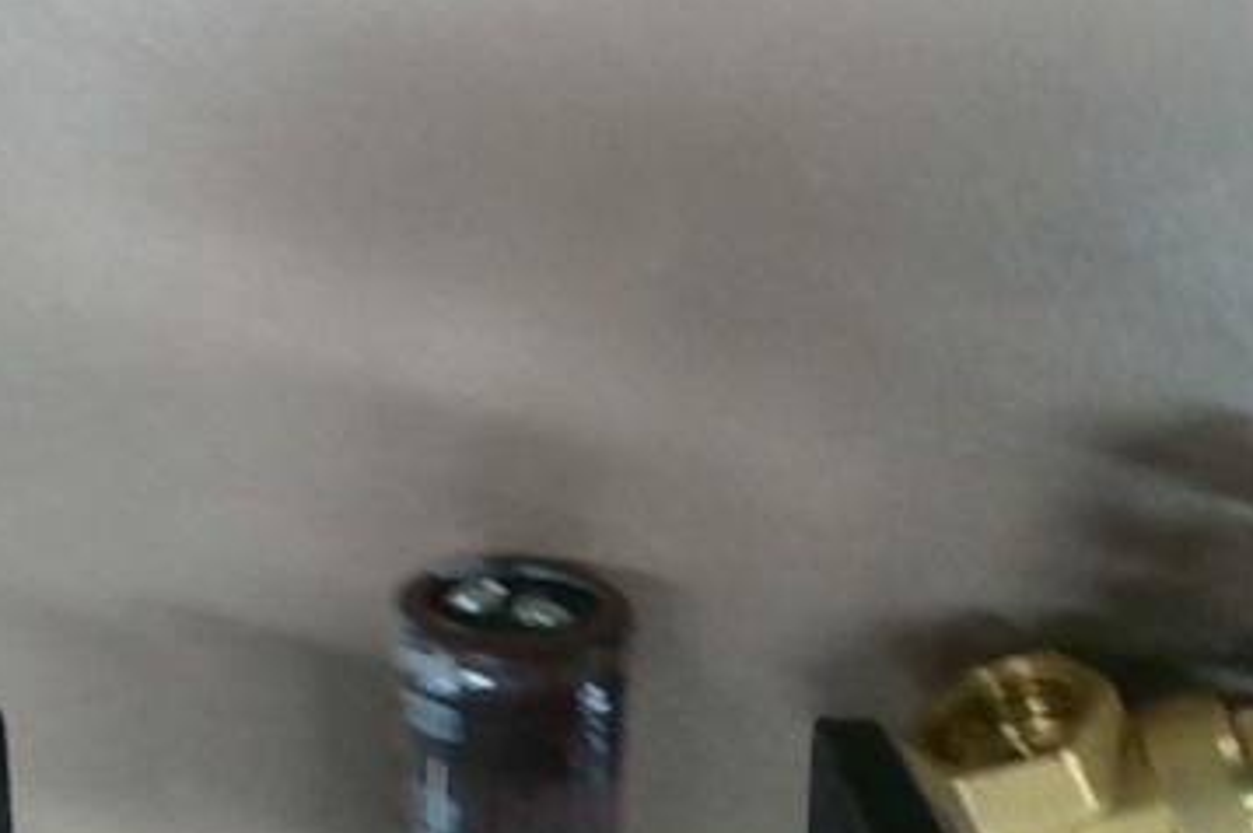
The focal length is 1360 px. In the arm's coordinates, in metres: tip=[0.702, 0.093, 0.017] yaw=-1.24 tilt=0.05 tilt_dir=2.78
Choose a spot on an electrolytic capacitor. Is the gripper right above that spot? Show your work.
Electrolytic capacitor: at (509, 645)
Spot straight below the gripper: (409, 790)
Offset right in the picture ≈ 0.012 m
Offset up in the picture ≈ 0.020 m
Picture right, in the arm's axes = (cos(yaw), sin(yaw)) = (cos(-1.24), sin(-1.24)) = (0.325, -0.946)
Picture up, in the arm's axes = (-sin(yaw), cos(yaw)) = (0.946, 0.325)
Move = offset right × picture right + offset up × picture up = 0.012 × (0.325, -0.946) + 0.020 × (0.946, 0.325) = (0.023, -0.005) m
New position = tip + move = (0.702, 0.093) + (0.023, -0.005) = (0.725, 0.088) m
Distance to move = √(0.023² + (-0.005)²) = 0.024 m
Lined up (within 0.02 m)? 0.024 ≥ 0.02, so no
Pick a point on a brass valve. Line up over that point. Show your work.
Brass valve: at (1163, 806)
Spot straight below the gripper: (409, 790)
Offset right in the picture ≈ 0.089 m
Offset up in the picture ≈ 0.000 m
Picture right, in the arm's axes = (cos(yaw), sin(yaw)) = (cos(-1.24), sin(-1.24)) = (0.325, -0.946)
Picture up, in the arm's axes = (-sin(yaw), cos(yaw)) = (0.946, 0.325)
Move = offset right × picture right + offset up × picture up = 0.089 × (0.325, -0.946) + 0.000 × (0.946, 0.325) = (0.029, -0.084) m
New position = tip + move = (0.702, 0.093) + (0.029, -0.084) = (0.731, 0.009) m
Distance to move = √(0.029² + (-0.084)²) = 0.089 m
Lined up already (within 0.02 m)? 0.089 ≥ 0.02, so no
